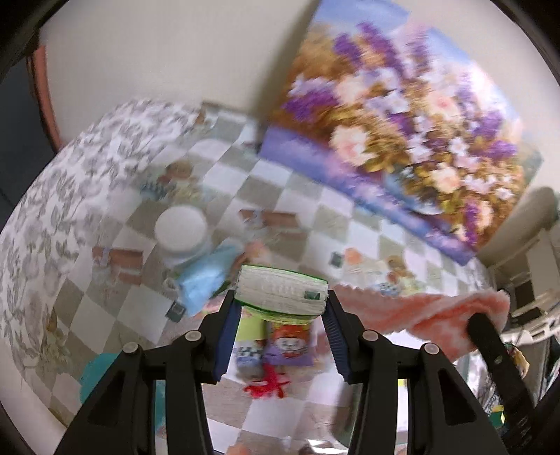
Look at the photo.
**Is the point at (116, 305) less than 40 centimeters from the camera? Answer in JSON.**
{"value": true}

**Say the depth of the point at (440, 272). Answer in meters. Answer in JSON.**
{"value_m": 0.379}

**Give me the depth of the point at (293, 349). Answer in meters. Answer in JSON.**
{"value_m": 0.223}

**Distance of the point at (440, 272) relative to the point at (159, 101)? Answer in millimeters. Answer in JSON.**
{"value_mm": 821}

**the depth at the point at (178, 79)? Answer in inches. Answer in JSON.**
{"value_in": 15.1}

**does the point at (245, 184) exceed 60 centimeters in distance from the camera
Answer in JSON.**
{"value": false}

